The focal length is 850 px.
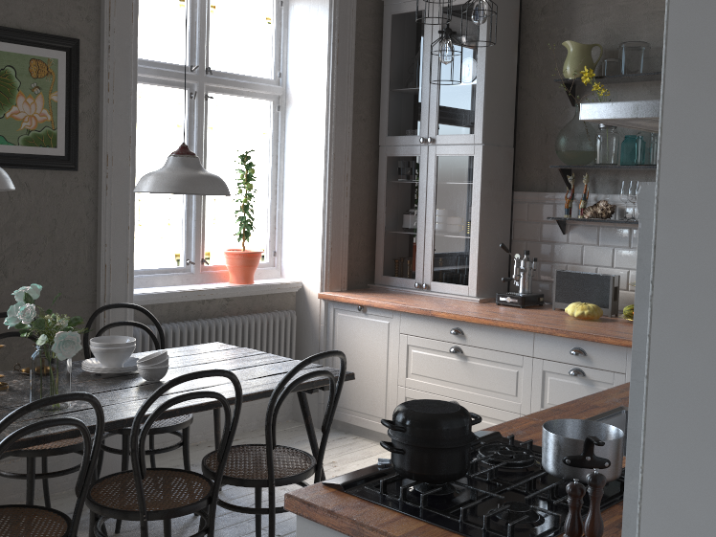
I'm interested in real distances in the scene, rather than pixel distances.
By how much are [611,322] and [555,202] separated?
0.94m

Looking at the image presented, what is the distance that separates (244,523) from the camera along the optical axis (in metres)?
3.80

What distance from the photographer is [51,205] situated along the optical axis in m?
3.91

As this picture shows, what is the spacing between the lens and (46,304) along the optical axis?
3943mm

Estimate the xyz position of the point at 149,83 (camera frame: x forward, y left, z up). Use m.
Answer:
(4.70, 1.17, 1.04)

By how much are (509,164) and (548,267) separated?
2.20 ft

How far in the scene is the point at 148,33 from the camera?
344 inches

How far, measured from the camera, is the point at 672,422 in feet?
3.86

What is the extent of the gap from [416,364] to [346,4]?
2.25m

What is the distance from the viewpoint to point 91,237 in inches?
161

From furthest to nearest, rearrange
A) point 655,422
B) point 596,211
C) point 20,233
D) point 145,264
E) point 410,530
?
point 145,264, point 596,211, point 20,233, point 410,530, point 655,422

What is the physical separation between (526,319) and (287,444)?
5.22 feet

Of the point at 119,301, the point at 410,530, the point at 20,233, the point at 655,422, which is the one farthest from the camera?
the point at 119,301

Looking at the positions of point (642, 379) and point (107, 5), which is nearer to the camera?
point (642, 379)

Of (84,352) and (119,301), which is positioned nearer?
(84,352)

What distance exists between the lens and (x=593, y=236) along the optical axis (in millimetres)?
4902

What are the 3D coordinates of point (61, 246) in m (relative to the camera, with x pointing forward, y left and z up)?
(3.97, 1.40, 0.10)

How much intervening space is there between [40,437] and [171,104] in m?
6.94

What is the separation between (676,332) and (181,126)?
846 centimetres

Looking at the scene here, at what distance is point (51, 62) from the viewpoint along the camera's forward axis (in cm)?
384

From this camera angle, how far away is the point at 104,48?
4.00 m

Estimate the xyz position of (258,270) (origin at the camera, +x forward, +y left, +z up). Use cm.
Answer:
(539, 63, -1)
